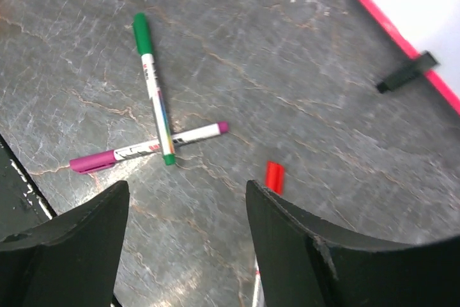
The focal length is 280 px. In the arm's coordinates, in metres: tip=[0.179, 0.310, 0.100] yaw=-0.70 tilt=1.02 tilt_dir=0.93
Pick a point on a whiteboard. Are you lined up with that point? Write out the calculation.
Whiteboard: at (421, 23)
Where the gripper would land, going straight down: (200, 188)
Gap right in the image ≈ 0.165 m
Gap up in the image ≈ 0.116 m
Image right, in the arm's axes = (cos(yaw), sin(yaw)) = (cos(-0.70), sin(-0.70)) = (0.765, -0.644)
Image up, in the arm's axes = (-sin(yaw), cos(yaw)) = (0.644, 0.765)
Move = gap right × image right + gap up × image up = 0.165 × (0.765, -0.644) + 0.116 × (0.644, 0.765) = (0.201, -0.018) m
Target = tip + move = (0.179, 0.310) + (0.201, -0.018) = (0.380, 0.292) m
Distance to move = √(0.201² + (-0.018)²) = 0.202 m
Lined up (within 0.02 m)? 0.202 ≥ 0.02, so no
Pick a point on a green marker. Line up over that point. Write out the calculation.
Green marker: at (141, 32)
Where the gripper would land, going straight down: (200, 188)
Gap right in the image ≈ -0.049 m
Gap up in the image ≈ 0.138 m
Image right, in the arm's axes = (cos(yaw), sin(yaw)) = (cos(-0.70), sin(-0.70)) = (0.765, -0.644)
Image up, in the arm's axes = (-sin(yaw), cos(yaw)) = (0.644, 0.765)
Move = gap right × image right + gap up × image up = -0.049 × (0.765, -0.644) + 0.138 × (0.644, 0.765) = (0.051, 0.137) m
Target = tip + move = (0.179, 0.310) + (0.051, 0.137) = (0.230, 0.447) m
Distance to move = √(0.051² + 0.137²) = 0.146 m
Already lined up (within 0.02 m)? 0.146 ≥ 0.02, so no
